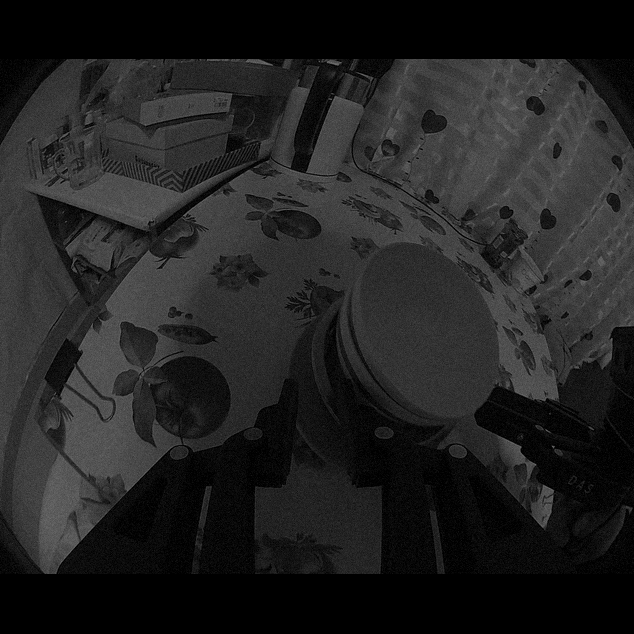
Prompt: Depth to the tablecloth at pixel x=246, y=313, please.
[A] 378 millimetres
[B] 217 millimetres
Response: [B] 217 millimetres

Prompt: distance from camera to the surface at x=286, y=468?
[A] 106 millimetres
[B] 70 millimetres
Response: [B] 70 millimetres

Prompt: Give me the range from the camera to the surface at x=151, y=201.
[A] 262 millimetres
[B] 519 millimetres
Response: [A] 262 millimetres

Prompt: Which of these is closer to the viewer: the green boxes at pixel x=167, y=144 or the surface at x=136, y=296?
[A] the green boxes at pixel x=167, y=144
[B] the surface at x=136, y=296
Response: [B] the surface at x=136, y=296

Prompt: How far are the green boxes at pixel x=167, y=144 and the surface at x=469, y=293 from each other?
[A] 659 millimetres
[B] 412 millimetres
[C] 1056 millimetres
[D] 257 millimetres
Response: [B] 412 millimetres

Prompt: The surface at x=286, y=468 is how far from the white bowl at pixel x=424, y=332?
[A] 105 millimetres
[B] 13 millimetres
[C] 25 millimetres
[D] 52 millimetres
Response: [A] 105 millimetres

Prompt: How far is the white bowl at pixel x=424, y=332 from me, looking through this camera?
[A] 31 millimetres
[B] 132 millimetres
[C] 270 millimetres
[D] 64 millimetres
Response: [B] 132 millimetres

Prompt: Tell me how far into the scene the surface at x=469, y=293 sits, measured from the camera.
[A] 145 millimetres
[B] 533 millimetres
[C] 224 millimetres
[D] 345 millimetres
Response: [A] 145 millimetres

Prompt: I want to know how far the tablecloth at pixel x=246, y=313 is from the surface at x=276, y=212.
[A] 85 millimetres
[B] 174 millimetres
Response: [B] 174 millimetres

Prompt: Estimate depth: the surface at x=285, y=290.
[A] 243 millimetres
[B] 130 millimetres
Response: [A] 243 millimetres

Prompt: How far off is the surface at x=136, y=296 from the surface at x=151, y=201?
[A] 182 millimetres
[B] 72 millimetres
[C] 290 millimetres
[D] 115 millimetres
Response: [A] 182 millimetres

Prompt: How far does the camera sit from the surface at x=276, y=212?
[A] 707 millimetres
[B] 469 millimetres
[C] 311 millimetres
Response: [C] 311 millimetres

